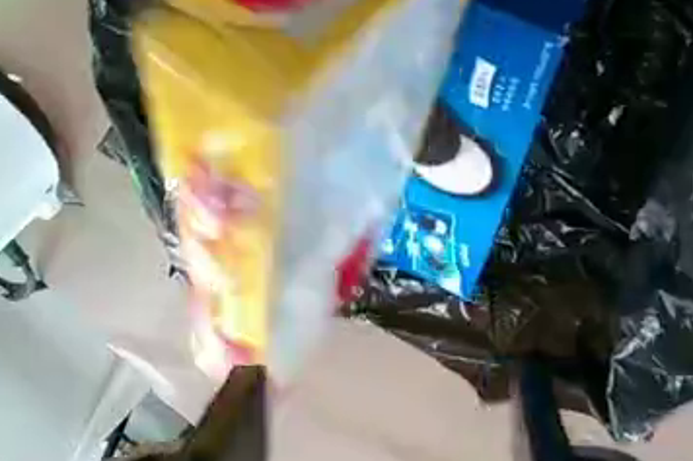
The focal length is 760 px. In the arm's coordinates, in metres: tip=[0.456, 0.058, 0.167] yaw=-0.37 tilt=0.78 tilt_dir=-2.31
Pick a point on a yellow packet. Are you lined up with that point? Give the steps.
Yellow packet: pixel (294, 69)
Spot straight below the gripper: (537, 50)
Error right in the image ≈ -0.027 m
Error up in the image ≈ 0.060 m (as if seen from straight overhead; perspective puts the point's pixel below the landing spot)
Image right, in the arm's axes = (cos(yaw), sin(yaw)) = (cos(-0.37), sin(-0.37)) = (0.932, -0.362)
Image up, in the arm's axes = (-sin(yaw), cos(yaw)) = (0.362, 0.932)
Move = error right · image right + error up · image up = -0.027 · (0.932, -0.362) + 0.060 · (0.362, 0.932) = (-0.003, 0.066) m
New position = tip + move = (0.456, 0.058) + (-0.003, 0.066) = (0.453, 0.124) m
Distance to move = √((-0.003)² + 0.066²) = 0.066 m
Lined up (within 0.02 m)? 0.066 ≥ 0.02, so no
